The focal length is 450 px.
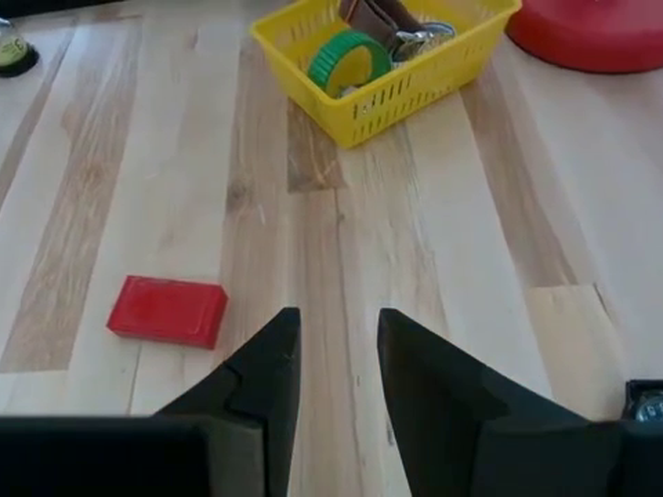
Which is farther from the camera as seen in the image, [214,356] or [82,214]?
[82,214]

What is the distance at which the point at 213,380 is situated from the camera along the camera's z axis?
0.068 meters

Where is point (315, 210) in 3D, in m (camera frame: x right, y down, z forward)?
(-0.011, -0.025, 0.298)

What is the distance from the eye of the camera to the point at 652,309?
24.7 centimetres

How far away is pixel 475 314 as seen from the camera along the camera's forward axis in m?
0.252

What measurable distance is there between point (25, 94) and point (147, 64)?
0.385 feet

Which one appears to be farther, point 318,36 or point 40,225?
point 318,36

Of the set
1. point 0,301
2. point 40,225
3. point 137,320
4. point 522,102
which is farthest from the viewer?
point 522,102

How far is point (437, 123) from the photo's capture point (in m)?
0.331

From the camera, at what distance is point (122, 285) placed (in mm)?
279

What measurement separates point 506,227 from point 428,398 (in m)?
0.228

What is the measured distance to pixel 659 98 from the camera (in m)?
0.325

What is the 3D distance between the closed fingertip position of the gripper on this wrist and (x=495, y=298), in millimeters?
172

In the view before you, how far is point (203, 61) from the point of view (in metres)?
0.395

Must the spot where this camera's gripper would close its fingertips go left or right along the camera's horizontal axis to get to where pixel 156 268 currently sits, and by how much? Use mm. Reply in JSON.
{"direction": "left", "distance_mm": 115}

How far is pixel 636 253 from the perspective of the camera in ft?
0.868

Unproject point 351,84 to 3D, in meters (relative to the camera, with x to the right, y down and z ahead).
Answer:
(0.013, -0.114, 0.315)

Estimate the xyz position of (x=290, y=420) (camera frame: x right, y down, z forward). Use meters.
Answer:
(-0.008, 0.031, 0.082)

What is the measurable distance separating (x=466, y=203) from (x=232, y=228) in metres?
0.152

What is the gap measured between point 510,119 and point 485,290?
139 millimetres

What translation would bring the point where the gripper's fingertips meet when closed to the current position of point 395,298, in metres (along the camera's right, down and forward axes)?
(0.034, 0.010, 0.151)

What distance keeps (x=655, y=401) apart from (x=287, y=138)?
0.263 metres

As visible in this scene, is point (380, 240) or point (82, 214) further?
point (82, 214)

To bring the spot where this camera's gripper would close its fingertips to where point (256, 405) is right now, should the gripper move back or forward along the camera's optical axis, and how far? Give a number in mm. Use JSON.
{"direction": "back", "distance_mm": 49}

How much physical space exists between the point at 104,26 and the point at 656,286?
0.512 meters

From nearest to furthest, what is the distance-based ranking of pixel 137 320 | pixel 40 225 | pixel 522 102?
pixel 137 320 < pixel 40 225 < pixel 522 102

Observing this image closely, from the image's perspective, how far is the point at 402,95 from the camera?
30.3 cm
